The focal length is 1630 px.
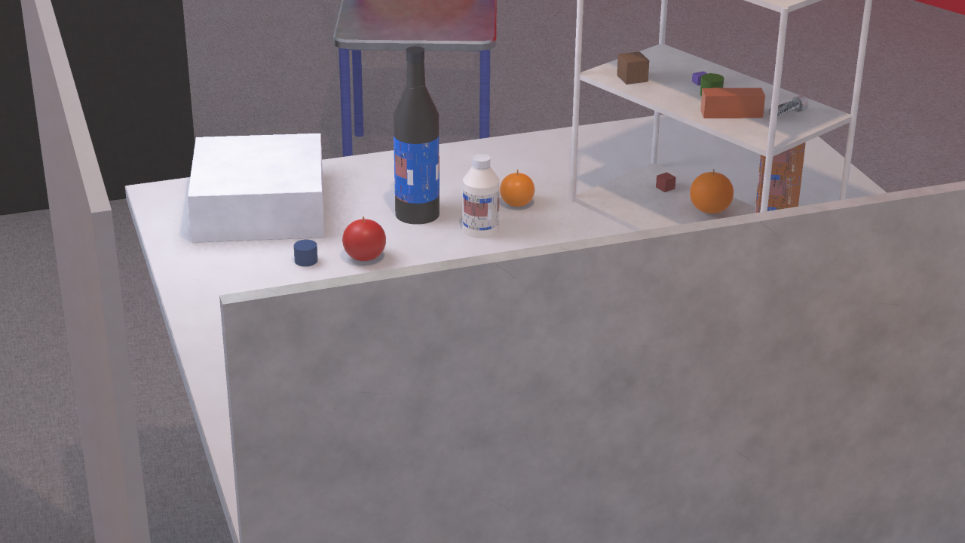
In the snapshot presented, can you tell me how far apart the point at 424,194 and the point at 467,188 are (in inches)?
3.53

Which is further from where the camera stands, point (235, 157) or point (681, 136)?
point (681, 136)

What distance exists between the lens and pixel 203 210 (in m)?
2.670

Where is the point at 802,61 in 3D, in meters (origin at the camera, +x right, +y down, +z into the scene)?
(1.073, -0.704, 5.459)

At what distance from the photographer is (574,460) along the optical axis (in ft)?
6.508

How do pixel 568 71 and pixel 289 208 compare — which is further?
pixel 568 71

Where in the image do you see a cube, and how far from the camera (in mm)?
(632, 68), 2673 mm

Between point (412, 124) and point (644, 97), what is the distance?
0.381 metres

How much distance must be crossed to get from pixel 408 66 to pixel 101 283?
3.532 feet

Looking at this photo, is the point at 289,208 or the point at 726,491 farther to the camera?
the point at 289,208

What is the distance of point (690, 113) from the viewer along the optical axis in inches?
101.77

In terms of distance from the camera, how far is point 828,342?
6.643ft

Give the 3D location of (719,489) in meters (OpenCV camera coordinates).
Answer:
(0.304, 0.279, 2.085)

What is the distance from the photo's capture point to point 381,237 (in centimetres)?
262.4

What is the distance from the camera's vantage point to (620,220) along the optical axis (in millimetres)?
2764

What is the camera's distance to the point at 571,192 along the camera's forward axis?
9.281ft

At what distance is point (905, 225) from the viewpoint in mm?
1975

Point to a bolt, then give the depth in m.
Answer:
(793, 105), 2.576 m

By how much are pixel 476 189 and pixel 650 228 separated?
0.305m
